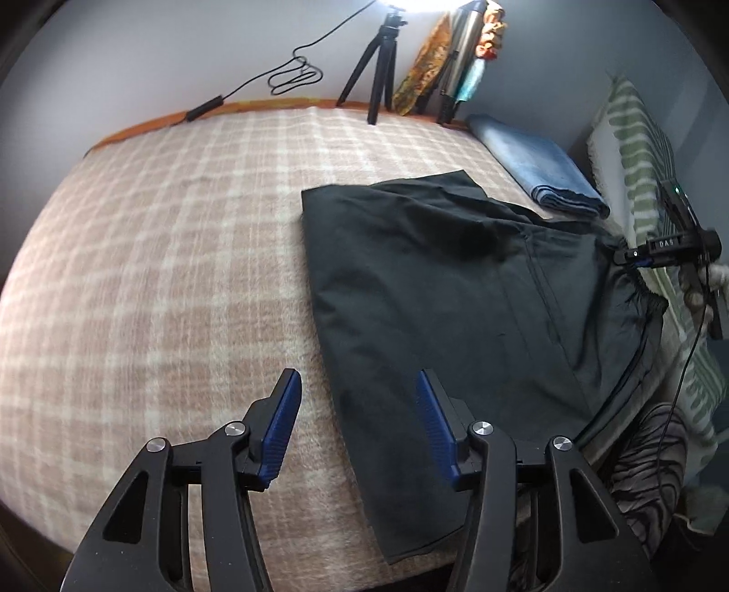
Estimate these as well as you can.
1. Of the spot at (383, 294) and the spot at (471, 137), which sits deeper in the scene?
A. the spot at (383, 294) B. the spot at (471, 137)
B
2. Farther one, the spot at (388, 466) or the spot at (366, 335)?
A. the spot at (366, 335) B. the spot at (388, 466)
A
3. Check which of the spot at (232, 321) and the spot at (415, 76) is farther from the camera.
A. the spot at (232, 321) B. the spot at (415, 76)
B
